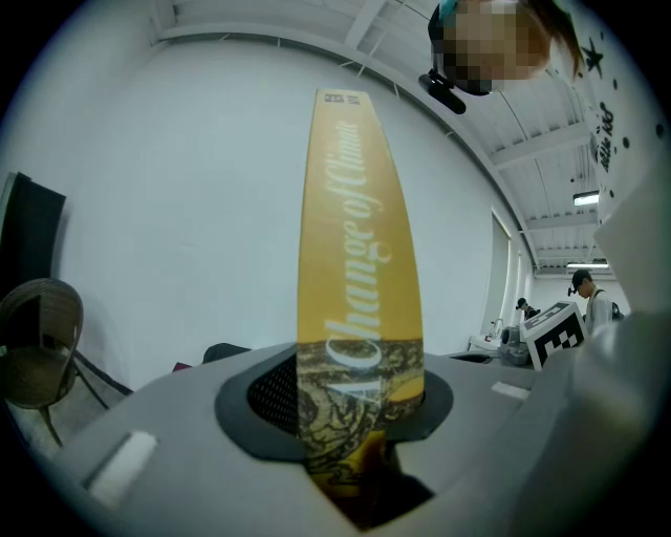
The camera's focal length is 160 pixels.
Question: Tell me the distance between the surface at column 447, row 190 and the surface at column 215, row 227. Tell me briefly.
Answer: I'd say 1.510 metres.

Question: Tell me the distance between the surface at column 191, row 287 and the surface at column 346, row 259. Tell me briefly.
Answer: I'd say 0.738 metres.

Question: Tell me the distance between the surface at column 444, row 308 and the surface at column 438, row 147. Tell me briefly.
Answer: I'd say 1.337 metres.

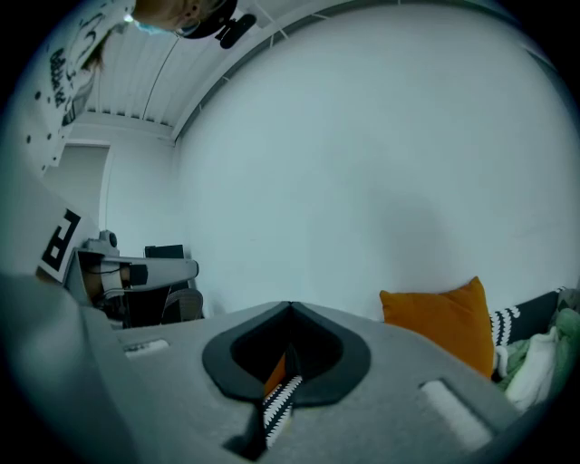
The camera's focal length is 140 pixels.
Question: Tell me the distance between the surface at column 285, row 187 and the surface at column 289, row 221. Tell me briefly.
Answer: I'd say 0.160 metres.

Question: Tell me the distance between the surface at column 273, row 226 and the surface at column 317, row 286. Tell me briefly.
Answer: I'd say 0.344 metres.

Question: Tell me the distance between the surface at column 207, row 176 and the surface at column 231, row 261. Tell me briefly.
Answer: I'd say 0.751 metres.

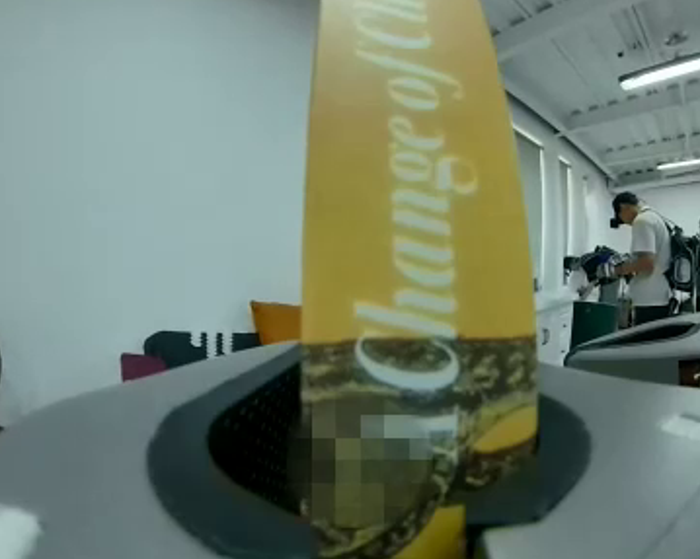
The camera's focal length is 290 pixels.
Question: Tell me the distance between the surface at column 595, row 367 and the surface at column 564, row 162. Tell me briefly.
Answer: I'd say 4.507 metres.

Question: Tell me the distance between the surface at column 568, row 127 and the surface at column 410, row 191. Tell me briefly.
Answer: I'd say 4.159 metres.

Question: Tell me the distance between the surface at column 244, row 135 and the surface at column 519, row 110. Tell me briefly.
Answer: I'd say 2.834 metres.

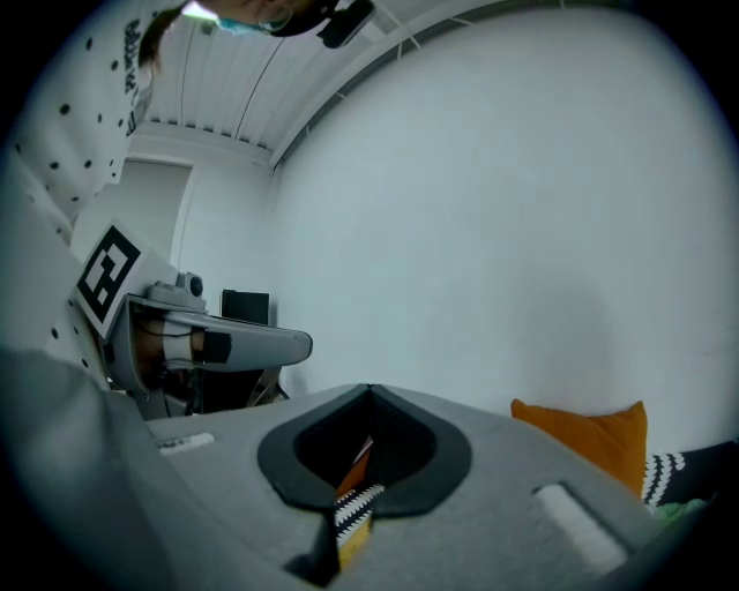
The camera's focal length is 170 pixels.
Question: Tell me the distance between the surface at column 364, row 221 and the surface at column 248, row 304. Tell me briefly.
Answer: I'd say 1.242 metres.

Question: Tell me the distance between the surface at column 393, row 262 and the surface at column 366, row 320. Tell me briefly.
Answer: I'd say 0.255 metres.

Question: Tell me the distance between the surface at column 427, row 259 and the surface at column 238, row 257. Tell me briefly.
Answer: I'd say 1.962 metres.

